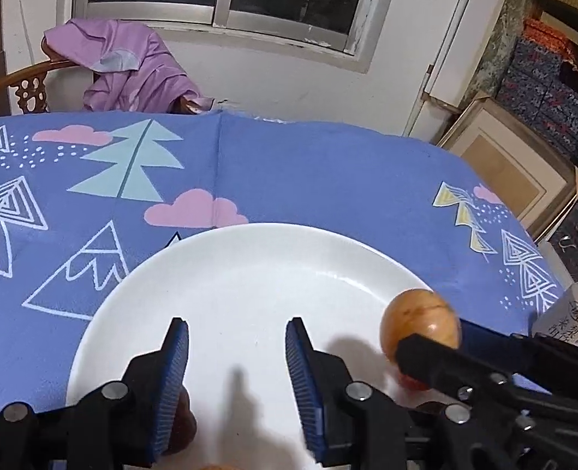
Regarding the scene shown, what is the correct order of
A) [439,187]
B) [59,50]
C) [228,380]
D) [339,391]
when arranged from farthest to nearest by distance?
[59,50]
[439,187]
[228,380]
[339,391]

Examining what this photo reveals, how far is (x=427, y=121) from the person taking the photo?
140.3 cm

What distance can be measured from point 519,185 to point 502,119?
296mm

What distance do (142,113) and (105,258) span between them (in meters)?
0.244

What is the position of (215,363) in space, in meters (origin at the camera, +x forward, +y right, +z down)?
(0.182, -0.041, 0.075)

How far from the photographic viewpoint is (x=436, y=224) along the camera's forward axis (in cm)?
38.5

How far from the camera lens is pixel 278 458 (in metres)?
0.153

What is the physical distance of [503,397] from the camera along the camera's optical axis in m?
0.086

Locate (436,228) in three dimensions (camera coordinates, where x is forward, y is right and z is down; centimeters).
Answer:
(37.9, 18.0, -0.8)

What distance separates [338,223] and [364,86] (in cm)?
113.4

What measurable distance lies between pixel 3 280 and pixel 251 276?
7.21 inches

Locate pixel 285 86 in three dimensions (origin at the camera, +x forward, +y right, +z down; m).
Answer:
(1.188, 0.002, -0.560)

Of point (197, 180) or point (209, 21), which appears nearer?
point (197, 180)

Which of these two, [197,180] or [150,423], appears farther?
[197,180]

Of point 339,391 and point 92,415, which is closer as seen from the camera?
point 92,415

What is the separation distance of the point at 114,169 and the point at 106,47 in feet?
2.203

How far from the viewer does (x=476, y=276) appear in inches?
13.24

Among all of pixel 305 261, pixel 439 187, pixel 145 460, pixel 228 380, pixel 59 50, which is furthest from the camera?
pixel 59 50

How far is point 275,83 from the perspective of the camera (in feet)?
3.845

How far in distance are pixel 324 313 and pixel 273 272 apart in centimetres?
4.7

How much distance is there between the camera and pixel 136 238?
23.8cm

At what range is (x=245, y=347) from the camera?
19.7cm

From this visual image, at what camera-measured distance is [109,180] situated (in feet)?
0.895
